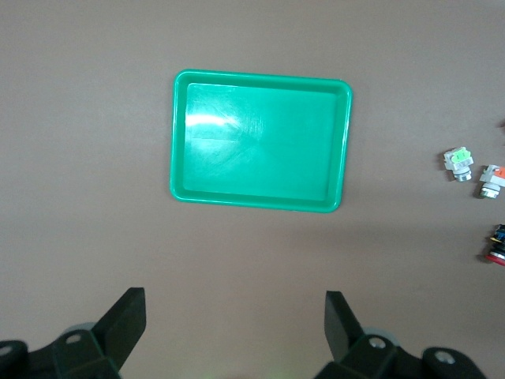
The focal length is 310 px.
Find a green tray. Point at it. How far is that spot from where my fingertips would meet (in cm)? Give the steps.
Where the fingertips would meet: pixel (235, 308), depth ~ 16.4 cm
Green tray: pixel (179, 143), depth ~ 60.0 cm
Forward = object depth - fingertip depth = 60.0 - 16.4 = 43.6 cm
Right of the fingertips ~ -13.8 cm
Down from the fingertips ~ -16.0 cm
Distance = sqrt(forward**2 + right**2 + down**2) = sqrt(43.6**2 + (-13.8)**2 + (-16.0)**2) = 48.4 cm
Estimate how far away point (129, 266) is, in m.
0.651
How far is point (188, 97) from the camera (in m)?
0.599
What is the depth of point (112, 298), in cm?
66.2
